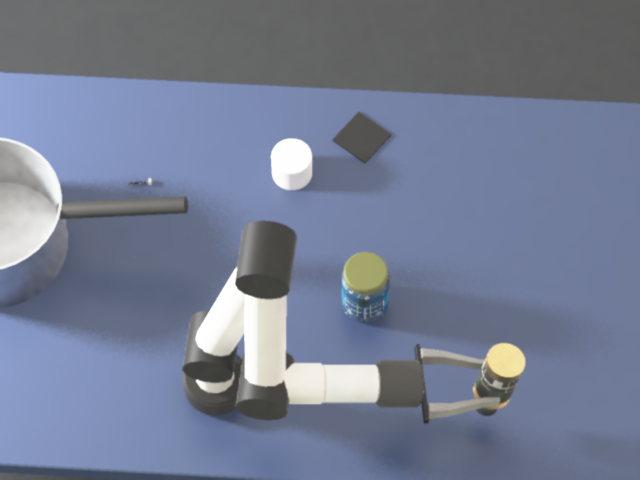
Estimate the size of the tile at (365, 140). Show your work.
Actual size ≈ 5.6 cm
Edge pixels: (345, 126), (377, 148)
Size in the image = √((377 − 345)² + (148 − 126)²) = 39 px
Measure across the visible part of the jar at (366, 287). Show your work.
Actual size ≈ 6.0 cm
Edge pixels: (342, 287), (388, 287)
Size in the image = 388 − 342 = 46 px
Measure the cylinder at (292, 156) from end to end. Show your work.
Actual size ≈ 6.8 cm
Edge pixels: (292, 139), (292, 189)
Size in the image = 189 − 139 = 50 px
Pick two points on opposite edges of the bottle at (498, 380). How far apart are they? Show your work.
Actual size ≈ 4.6 cm
Edge pixels: (480, 372), (514, 387)
Size in the image = √((514 − 480)² + (387 − 372)²) = 37 px
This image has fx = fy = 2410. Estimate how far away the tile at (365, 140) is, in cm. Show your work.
Distance = focal length × actual size / size in the image = 2410 × 5.6 / 39 = 346.1 cm
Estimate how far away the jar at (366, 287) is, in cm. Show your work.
Distance = focal length × actual size / size in the image = 2410 × 6.0 / 46 = 314.3 cm
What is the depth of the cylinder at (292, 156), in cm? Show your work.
Distance = focal length × actual size / size in the image = 2410 × 6.8 / 50 = 327.8 cm
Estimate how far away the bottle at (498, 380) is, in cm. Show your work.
Distance = focal length × actual size / size in the image = 2410 × 4.6 / 37 = 299.6 cm
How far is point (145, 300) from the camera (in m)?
3.211
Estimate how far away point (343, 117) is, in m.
3.339
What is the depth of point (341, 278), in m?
3.223
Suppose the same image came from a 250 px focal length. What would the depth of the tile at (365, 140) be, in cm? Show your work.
Distance = focal length × actual size / size in the image = 250 × 5.6 / 39 = 35.9 cm
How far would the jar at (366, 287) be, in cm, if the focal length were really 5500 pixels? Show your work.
Distance = focal length × actual size / size in the image = 5500 × 6.0 / 46 = 717.4 cm
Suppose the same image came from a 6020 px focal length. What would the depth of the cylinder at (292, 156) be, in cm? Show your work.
Distance = focal length × actual size / size in the image = 6020 × 6.8 / 50 = 818.7 cm
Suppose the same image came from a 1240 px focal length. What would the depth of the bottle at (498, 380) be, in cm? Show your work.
Distance = focal length × actual size / size in the image = 1240 × 4.6 / 37 = 154.2 cm
